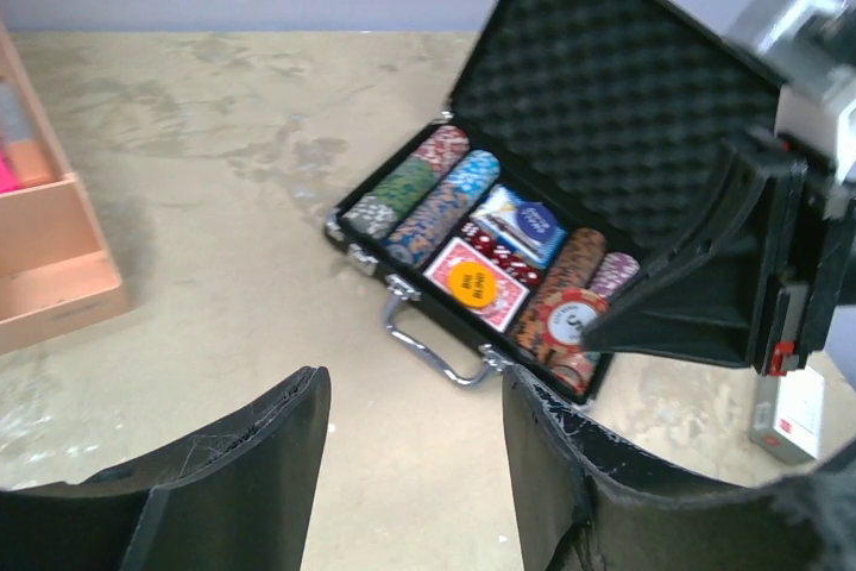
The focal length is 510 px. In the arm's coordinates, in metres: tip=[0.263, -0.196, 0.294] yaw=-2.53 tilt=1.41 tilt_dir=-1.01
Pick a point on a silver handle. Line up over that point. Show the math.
Silver handle: pixel (403, 292)
Spot straight below the gripper: (309, 520)
Gap right in the image ≈ 0.052 m
Gap up in the image ≈ 0.184 m
Image right, in the arm's axes = (cos(yaw), sin(yaw)) = (cos(-2.53), sin(-2.53)) = (-0.819, -0.574)
Image up, in the arm's axes = (-sin(yaw), cos(yaw)) = (0.574, -0.819)
Move = gap right · image right + gap up · image up = 0.052 · (-0.819, -0.574) + 0.184 · (0.574, -0.819) = (0.063, -0.181) m
Target = tip + move = (0.263, -0.196) + (0.063, -0.181) = (0.326, -0.377) m
Distance to move = √(0.063² + (-0.181)²) = 0.192 m
Lined up before moving (within 0.02 m)? 0.192 ≥ 0.02, so no
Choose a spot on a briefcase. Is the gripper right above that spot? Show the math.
Briefcase: pixel (527, 207)
Spot straight below the gripper: (309, 520)
Gap right in the image ≈ 0.180 m
Gap up in the image ≈ 0.309 m
Image right, in the arm's axes = (cos(yaw), sin(yaw)) = (cos(-2.53), sin(-2.53)) = (-0.819, -0.574)
Image up, in the arm's axes = (-sin(yaw), cos(yaw)) = (0.574, -0.819)
Move = gap right · image right + gap up · image up = 0.180 · (-0.819, -0.574) + 0.309 · (0.574, -0.819) = (0.030, -0.356) m
Target = tip + move = (0.263, -0.196) + (0.030, -0.356) = (0.293, -0.552) m
Distance to move = √(0.030² + (-0.356)²) = 0.357 m
Lined up (within 0.02 m)? 0.357 ≥ 0.02, so no
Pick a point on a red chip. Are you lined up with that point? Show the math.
Red chip: pixel (572, 308)
Spot straight below the gripper: (309, 520)
Gap right in the image ≈ 0.213 m
Gap up in the image ≈ 0.188 m
Image right, in the arm's axes = (cos(yaw), sin(yaw)) = (cos(-2.53), sin(-2.53)) = (-0.819, -0.574)
Image up, in the arm's axes = (-sin(yaw), cos(yaw)) = (0.574, -0.819)
Move = gap right · image right + gap up · image up = 0.213 · (-0.819, -0.574) + 0.188 · (0.574, -0.819) = (-0.067, -0.276) m
Target = tip + move = (0.263, -0.196) + (-0.067, -0.276) = (0.196, -0.472) m
Distance to move = √((-0.067)² + (-0.276)²) = 0.284 m
Lined up (within 0.02 m)? 0.284 ≥ 0.02, so no
